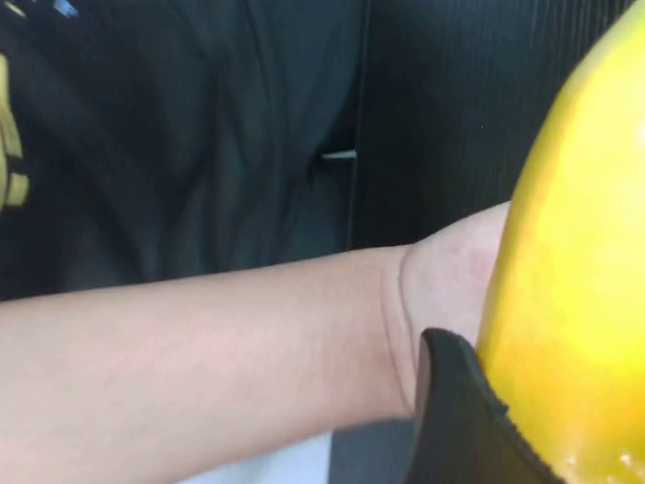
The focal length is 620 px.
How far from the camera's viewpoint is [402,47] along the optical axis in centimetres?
42.1

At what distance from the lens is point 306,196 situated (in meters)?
0.501

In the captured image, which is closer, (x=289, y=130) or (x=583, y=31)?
(x=583, y=31)

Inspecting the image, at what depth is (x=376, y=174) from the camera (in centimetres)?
44.7

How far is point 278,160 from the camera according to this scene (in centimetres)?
47.5

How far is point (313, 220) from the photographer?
1.662 ft

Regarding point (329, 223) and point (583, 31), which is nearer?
point (583, 31)

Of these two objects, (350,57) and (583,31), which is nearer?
(583,31)

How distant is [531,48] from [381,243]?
16.2 centimetres

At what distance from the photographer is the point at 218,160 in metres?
0.431

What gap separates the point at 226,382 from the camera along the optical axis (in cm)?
22.3

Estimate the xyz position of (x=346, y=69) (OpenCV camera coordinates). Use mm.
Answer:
(18, -133, 483)

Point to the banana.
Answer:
(579,253)

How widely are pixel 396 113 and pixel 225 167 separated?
0.407 feet

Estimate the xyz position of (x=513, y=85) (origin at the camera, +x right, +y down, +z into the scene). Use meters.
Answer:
(0.111, -0.091, 0.366)

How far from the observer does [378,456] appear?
456 millimetres

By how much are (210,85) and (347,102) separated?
11.9 cm

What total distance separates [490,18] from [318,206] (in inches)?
7.81
